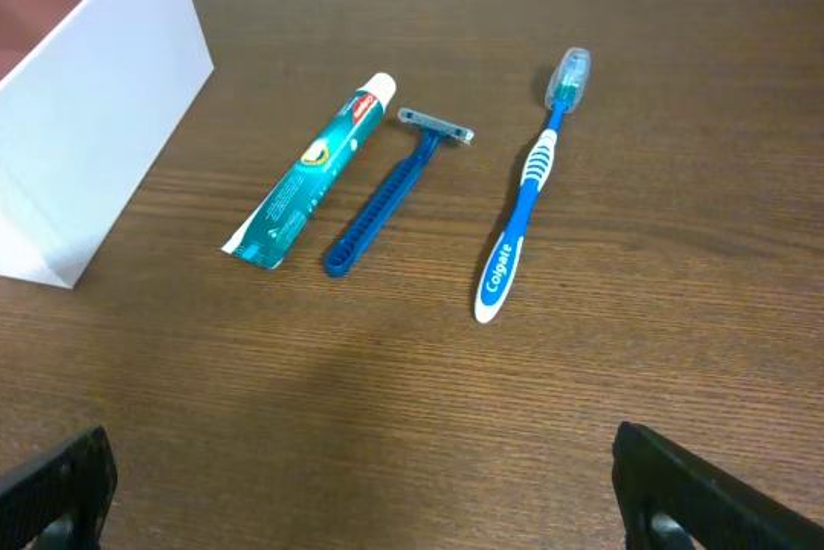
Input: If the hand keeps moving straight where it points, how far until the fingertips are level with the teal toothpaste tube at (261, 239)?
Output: 6.3 inches
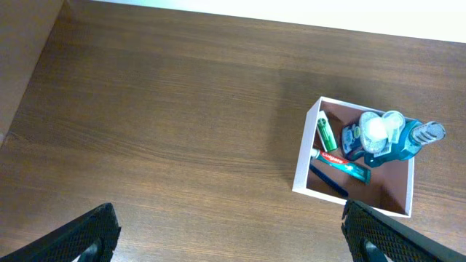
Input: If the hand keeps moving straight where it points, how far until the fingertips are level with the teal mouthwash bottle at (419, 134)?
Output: 10.6 inches
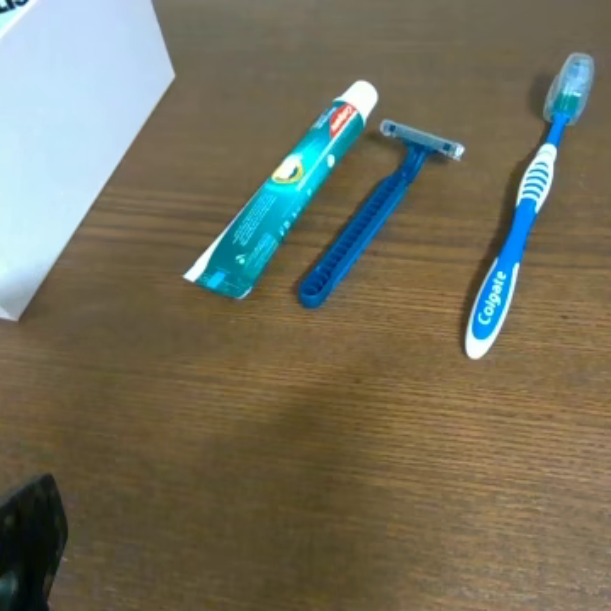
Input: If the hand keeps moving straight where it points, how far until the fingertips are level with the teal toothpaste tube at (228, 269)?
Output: 6.3 inches
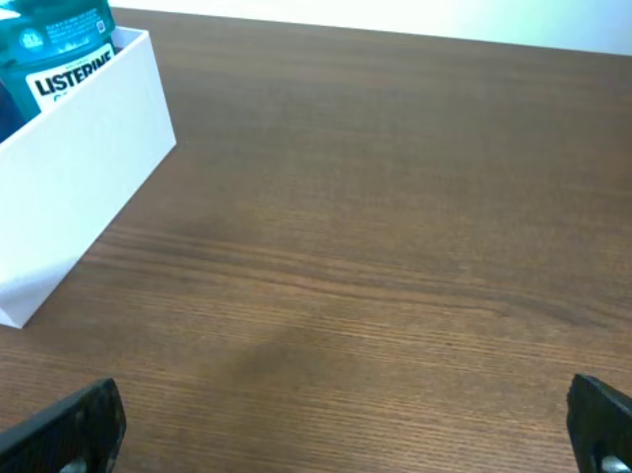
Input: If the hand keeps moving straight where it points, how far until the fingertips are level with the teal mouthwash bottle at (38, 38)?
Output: 7.7 inches
